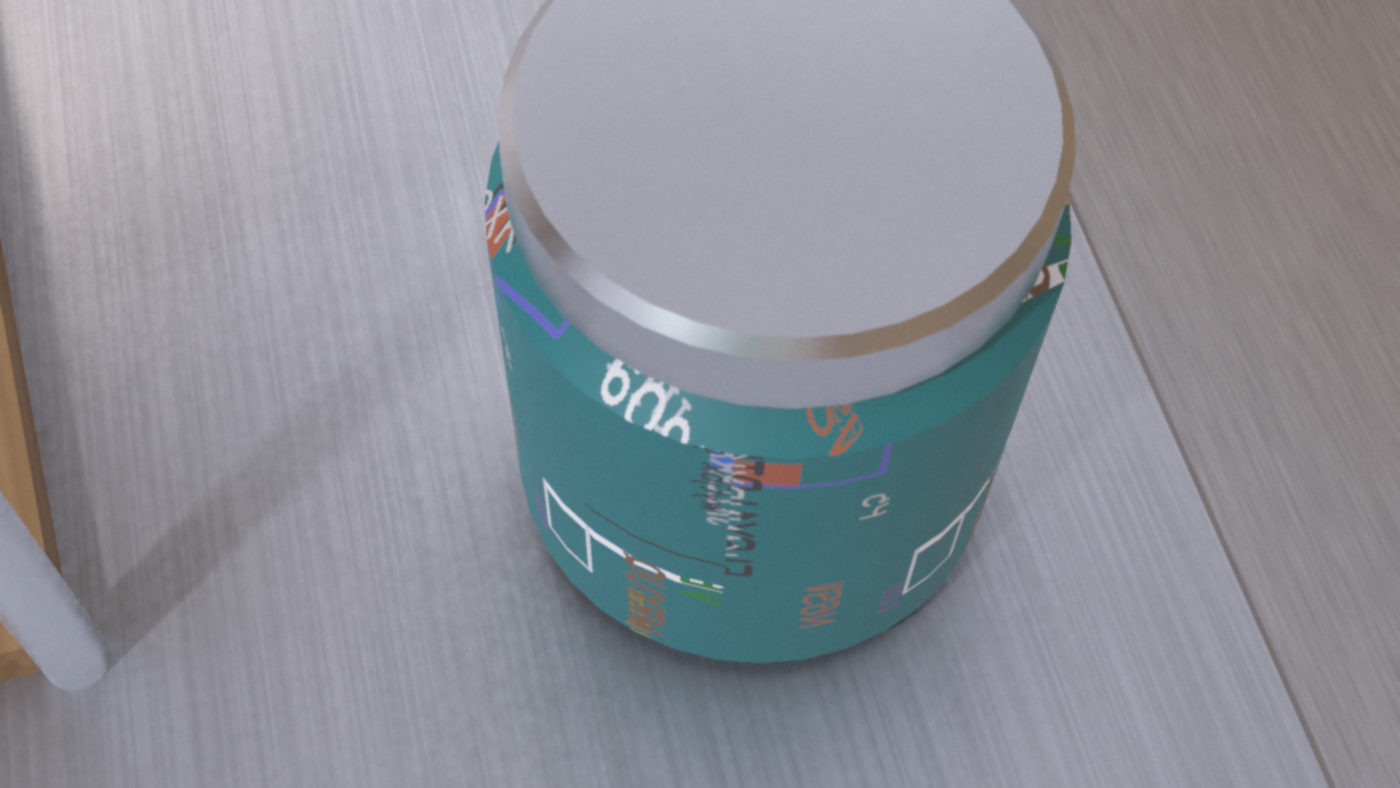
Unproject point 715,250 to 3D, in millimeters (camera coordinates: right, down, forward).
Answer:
(2, -17, 208)

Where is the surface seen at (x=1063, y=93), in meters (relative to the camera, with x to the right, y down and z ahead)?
(0.046, -0.038, 0.222)

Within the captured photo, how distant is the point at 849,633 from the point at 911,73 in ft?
0.303

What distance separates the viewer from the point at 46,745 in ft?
0.893

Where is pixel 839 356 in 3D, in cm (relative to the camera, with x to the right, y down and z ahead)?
(1.6, -0.4, 20.3)

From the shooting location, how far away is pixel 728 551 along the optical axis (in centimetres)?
24.1

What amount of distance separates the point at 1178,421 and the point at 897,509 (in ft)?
3.785

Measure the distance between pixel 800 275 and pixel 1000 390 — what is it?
0.118 feet

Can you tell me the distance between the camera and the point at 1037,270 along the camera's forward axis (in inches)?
8.57

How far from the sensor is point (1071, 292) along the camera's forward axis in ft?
1.048

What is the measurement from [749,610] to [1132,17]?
1.392m

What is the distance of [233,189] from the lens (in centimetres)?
32.7

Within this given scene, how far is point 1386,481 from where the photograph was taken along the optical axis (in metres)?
1.317

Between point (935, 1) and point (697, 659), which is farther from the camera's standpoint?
point (697, 659)

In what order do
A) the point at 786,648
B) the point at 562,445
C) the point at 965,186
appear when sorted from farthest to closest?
the point at 786,648, the point at 562,445, the point at 965,186

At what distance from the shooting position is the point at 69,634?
0.263 m

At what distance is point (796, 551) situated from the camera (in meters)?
0.240

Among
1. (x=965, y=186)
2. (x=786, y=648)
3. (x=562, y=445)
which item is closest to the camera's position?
(x=965, y=186)

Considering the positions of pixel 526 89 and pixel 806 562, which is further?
pixel 806 562

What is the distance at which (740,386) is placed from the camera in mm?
208

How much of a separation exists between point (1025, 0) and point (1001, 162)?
1.401 meters

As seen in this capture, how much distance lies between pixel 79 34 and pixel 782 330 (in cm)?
20.5

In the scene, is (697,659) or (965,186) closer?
(965,186)
